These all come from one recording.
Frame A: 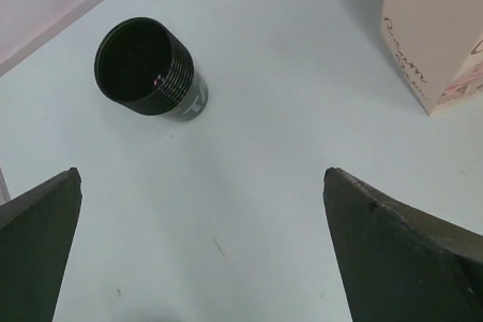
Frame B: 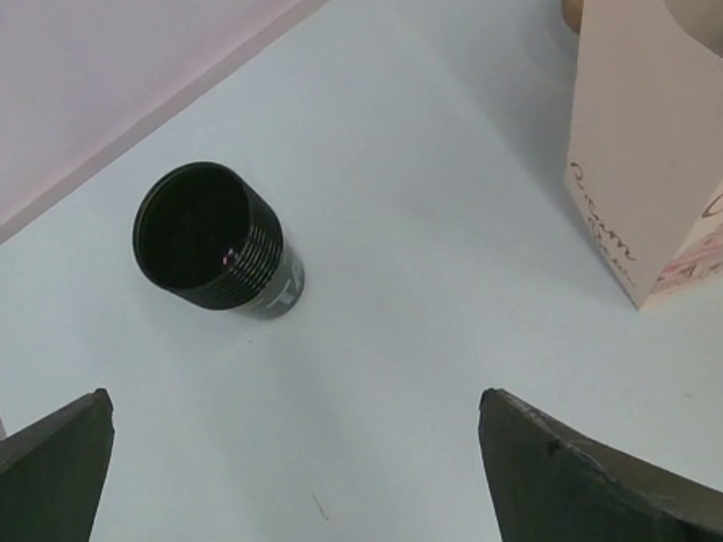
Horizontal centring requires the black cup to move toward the right.
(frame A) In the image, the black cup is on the left.
